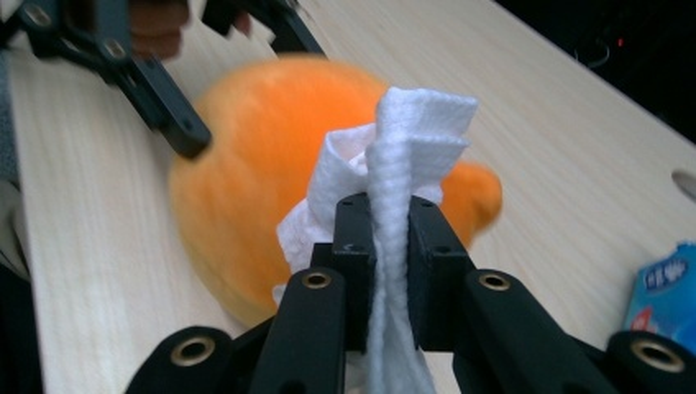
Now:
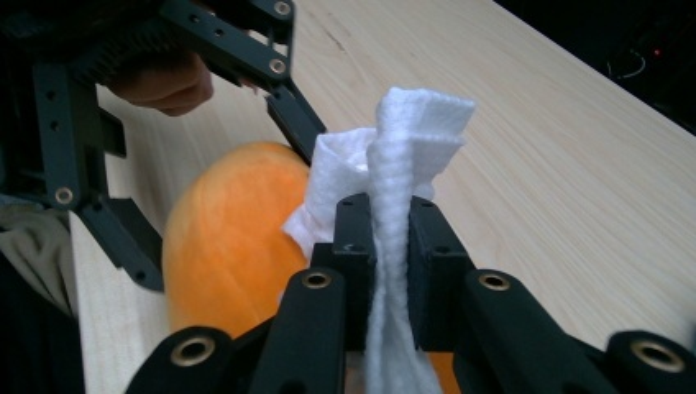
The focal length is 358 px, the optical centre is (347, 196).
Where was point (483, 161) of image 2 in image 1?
hidden
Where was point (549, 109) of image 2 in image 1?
[512, 82]
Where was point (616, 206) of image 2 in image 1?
[571, 171]
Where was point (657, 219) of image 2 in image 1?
[607, 183]
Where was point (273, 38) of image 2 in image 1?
moved
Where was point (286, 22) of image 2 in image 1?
moved
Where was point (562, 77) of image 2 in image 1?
[526, 54]
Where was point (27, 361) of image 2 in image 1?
out of view
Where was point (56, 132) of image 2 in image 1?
moved
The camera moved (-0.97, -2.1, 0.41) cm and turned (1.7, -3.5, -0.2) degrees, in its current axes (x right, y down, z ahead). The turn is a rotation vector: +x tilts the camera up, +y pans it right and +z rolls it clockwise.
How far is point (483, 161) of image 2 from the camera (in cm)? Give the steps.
Match in image 1: hidden, so can't triangulate
Estimated depth: about 31.2 cm
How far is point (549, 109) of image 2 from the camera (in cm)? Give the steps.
Match in image 1: (512, 82)
Lens distortion: small
Corrected for the turn = (512, 82) rotated by (-1.7, 3.5, 0.2) degrees = (538, 91)
Disparity in y = 91 - 109 = -18 px
Pixels from centre = 91 - 196 = -105 px
Depth = (focal length * move down - pixels from centre * move ahead) / disparity = (358 * (-2.1) - (-105) * 0.41) / (-18) = (-751.8 - (-43.05)) / (-18) = -708.75 / (-18) = 39.4 cm
